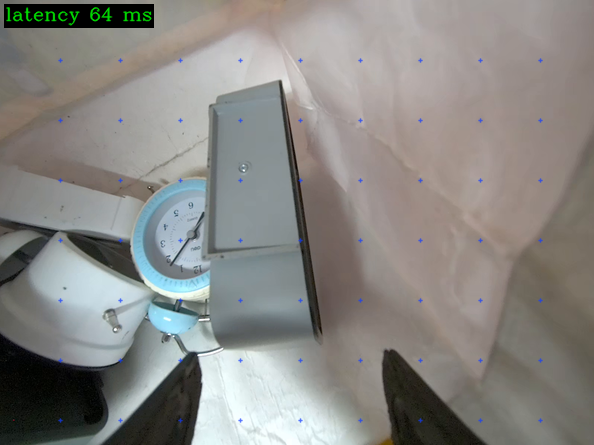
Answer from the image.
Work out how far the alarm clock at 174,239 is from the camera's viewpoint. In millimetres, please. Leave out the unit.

173

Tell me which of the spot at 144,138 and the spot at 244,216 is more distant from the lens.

spot at 144,138

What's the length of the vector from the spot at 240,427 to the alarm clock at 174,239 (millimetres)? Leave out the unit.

124

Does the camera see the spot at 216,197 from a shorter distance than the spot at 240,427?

yes

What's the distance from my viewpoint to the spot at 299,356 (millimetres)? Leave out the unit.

173

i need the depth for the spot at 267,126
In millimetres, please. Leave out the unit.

127

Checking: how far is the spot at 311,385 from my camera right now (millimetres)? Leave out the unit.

165

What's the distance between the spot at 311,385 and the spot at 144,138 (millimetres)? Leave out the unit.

209

